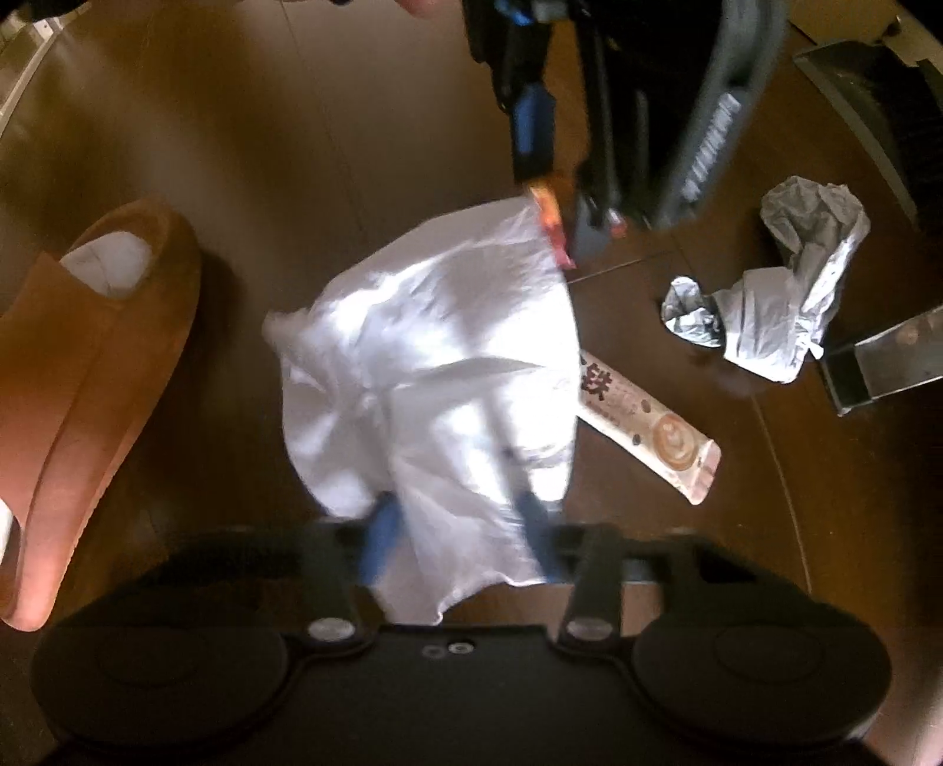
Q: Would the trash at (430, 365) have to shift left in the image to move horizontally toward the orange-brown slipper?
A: yes
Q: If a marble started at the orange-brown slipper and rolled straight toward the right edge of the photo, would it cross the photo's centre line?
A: yes
